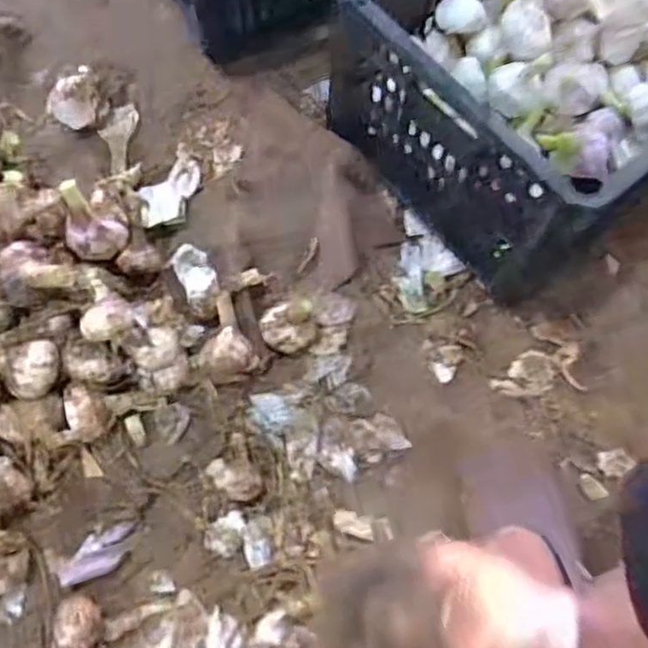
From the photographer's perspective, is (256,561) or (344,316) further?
(344,316)

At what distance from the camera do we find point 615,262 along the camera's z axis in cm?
69.2

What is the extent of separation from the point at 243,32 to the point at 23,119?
0.274 m

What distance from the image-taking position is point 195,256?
0.701 meters

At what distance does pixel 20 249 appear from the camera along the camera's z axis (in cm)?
62.3

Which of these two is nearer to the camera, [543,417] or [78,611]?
[78,611]

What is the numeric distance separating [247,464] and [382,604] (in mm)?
324

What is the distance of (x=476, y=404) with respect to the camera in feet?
2.194

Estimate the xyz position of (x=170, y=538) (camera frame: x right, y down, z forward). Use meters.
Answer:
(-0.142, 0.195, 0.653)

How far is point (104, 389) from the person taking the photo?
0.647m

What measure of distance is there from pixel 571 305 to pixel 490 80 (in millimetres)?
243

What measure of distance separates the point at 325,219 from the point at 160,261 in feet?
0.577

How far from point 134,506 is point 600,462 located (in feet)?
1.442

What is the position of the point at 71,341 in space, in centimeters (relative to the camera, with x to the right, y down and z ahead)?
(-23.4, 1.3, 63.6)

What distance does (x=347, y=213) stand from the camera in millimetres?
704

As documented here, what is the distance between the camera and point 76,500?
65.1 centimetres

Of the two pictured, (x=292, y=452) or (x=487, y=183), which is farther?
(x=292, y=452)

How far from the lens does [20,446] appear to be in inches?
24.76

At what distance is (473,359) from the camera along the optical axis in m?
0.682

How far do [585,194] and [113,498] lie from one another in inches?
19.46

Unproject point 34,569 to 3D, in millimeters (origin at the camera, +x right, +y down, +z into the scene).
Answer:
(-258, 215, 634)
